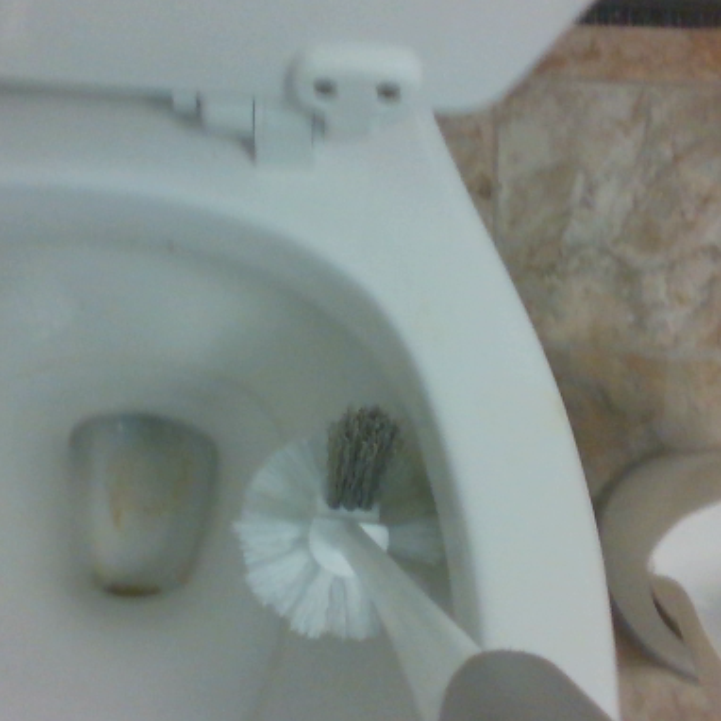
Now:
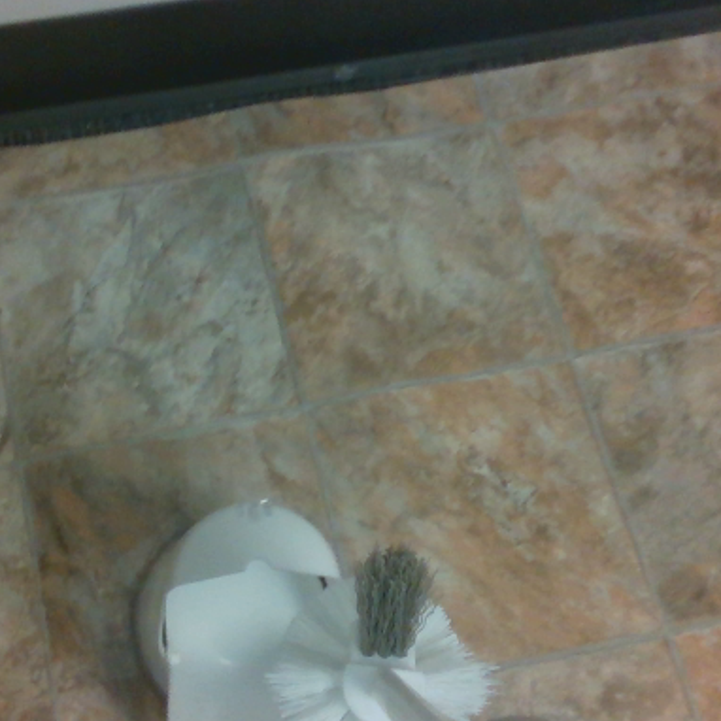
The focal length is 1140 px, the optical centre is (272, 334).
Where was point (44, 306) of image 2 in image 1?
[543, 190]
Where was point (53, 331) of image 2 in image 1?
[549, 217]
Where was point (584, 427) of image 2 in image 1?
out of view
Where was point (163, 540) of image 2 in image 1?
[632, 453]
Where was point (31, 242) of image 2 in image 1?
[539, 123]
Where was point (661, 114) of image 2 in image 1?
out of view
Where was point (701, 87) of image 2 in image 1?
out of view
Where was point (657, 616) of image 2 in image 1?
out of view
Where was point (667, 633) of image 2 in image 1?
out of view
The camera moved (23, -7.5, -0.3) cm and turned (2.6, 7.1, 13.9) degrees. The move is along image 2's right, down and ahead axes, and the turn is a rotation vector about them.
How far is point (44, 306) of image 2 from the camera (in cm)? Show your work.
In image 1: (543, 190)
Lens distortion: small
Without the rotation = (543, 190) rotated by (-2.6, -7.1, -13.9) degrees = (363, 202)
Disparity in x = 363 - 44 = 319 px
Pixels from centre = 363 - 272 = 91 px
Depth = (focal length × move right - pixels from centre × move ahead) / disparity = (1140 × 23 - 91 × (-0.3)) / 319 = (26220 - (-27.3)) / 319 = 26247.3 / 319 = 82.3 cm
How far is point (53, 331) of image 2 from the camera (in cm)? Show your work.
In image 1: (549, 217)
Lens distortion: small
Without the rotation = (549, 217) rotated by (-2.6, -7.1, -13.9) degrees = (375, 226)
Disparity in x = 375 - 53 = 322 px
Pixels from centre = 375 - 272 = 103 px
Depth = (focal length × move right - pixels from centre × move ahead) / disparity = (1140 × 23 - 103 × (-0.3)) / 322 = (26220 - (-30.9)) / 322 = 26250.9 / 322 = 81.5 cm
